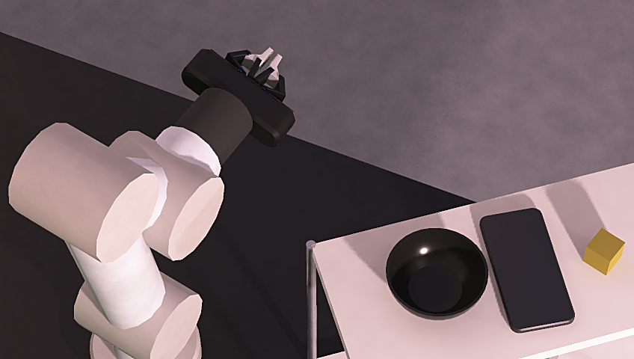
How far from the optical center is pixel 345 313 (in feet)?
5.66

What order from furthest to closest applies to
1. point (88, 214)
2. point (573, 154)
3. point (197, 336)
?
1. point (573, 154)
2. point (197, 336)
3. point (88, 214)

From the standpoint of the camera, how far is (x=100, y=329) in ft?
6.22

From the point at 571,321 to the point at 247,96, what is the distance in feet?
1.47

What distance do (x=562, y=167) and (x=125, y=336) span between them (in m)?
1.61

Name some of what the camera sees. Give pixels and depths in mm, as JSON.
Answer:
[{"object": "bowl", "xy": [436, 274], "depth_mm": 1746}, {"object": "phone", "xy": [526, 271], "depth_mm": 1743}]

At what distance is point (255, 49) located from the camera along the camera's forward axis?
346.8cm

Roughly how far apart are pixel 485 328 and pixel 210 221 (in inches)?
12.94

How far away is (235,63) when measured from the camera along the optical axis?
1874 millimetres

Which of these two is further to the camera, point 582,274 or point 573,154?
point 573,154

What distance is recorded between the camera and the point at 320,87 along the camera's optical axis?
11.193 ft

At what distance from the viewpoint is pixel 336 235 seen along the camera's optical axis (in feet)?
6.95

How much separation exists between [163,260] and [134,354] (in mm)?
234

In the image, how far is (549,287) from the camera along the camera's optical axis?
1.73 metres

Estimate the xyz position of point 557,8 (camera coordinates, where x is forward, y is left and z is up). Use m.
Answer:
(3.529, -0.524, 0.372)

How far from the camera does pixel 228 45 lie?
347.4 cm

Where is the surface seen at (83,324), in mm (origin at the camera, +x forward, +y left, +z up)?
(1911, 276, -171)

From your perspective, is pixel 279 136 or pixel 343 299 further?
pixel 279 136
